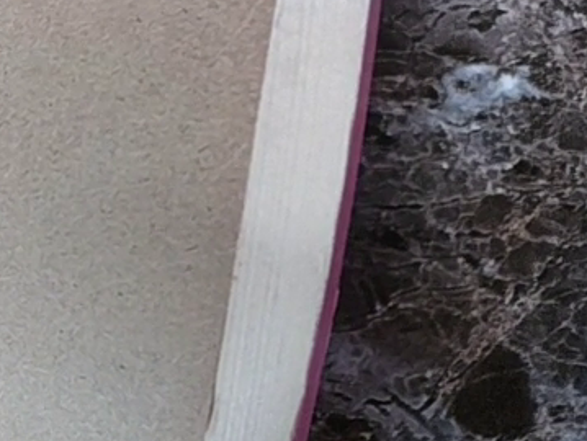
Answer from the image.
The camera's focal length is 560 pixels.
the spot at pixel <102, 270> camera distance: 10.4 cm.
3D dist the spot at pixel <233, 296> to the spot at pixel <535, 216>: 5.5 cm.
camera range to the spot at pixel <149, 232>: 10.3 cm.
